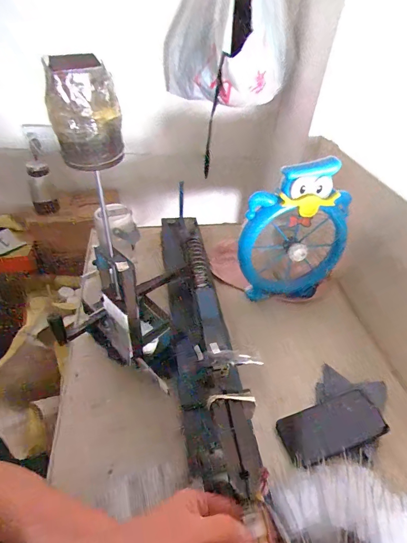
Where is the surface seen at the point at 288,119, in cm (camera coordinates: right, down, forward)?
(30.1, -53.6, 116.2)

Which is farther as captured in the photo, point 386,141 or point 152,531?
point 386,141

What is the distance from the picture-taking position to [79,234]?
1233 millimetres

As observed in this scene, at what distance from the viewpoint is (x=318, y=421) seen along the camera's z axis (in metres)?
0.538

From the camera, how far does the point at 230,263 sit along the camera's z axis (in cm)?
86.0

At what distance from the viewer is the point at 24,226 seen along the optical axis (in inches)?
48.96

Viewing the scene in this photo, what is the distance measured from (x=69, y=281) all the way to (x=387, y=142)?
1.327 m

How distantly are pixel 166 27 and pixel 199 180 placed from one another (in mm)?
539

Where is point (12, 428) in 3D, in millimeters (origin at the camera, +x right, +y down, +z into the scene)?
(-360, 296, 622)

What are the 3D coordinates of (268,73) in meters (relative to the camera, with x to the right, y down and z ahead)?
(0.171, -0.521, 0.868)

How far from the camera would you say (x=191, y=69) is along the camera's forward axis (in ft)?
3.256

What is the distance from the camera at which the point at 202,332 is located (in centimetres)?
56.7

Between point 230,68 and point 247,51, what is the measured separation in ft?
0.157

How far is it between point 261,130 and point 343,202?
0.630 meters

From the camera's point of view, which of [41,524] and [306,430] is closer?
[41,524]

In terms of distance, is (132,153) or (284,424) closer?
(284,424)

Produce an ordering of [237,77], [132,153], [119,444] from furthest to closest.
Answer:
[132,153] > [237,77] > [119,444]

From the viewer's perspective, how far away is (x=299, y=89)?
104.4 cm

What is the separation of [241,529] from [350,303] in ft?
1.751

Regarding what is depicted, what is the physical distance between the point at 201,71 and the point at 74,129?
0.815m

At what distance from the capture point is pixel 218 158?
1.283m

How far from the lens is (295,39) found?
906 mm

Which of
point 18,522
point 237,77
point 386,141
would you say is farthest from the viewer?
point 386,141
